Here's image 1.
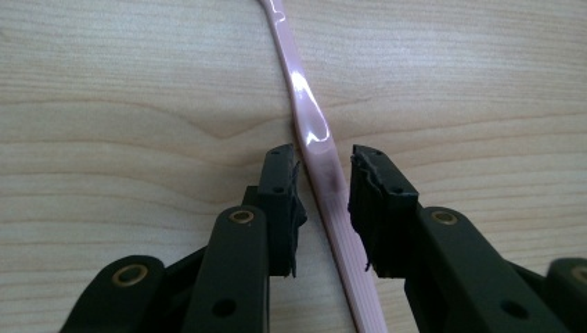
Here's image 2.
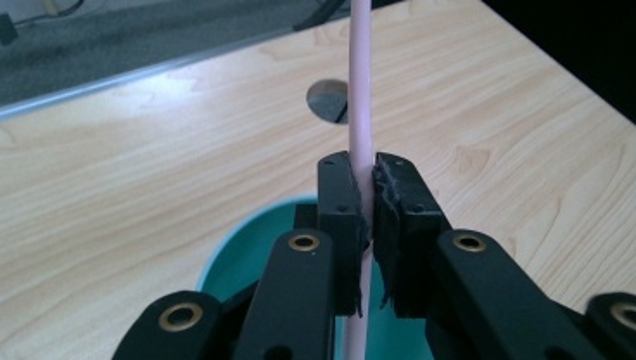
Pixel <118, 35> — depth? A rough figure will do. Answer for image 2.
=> 47in
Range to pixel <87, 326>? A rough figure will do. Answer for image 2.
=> 8in
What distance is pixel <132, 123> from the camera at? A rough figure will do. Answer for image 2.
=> 10in
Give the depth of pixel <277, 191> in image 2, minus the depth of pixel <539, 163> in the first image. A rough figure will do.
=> 5in
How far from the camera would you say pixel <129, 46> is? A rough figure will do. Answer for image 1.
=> 4in
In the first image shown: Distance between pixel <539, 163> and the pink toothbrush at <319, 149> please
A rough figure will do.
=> 4in
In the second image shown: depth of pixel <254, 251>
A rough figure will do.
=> 5in
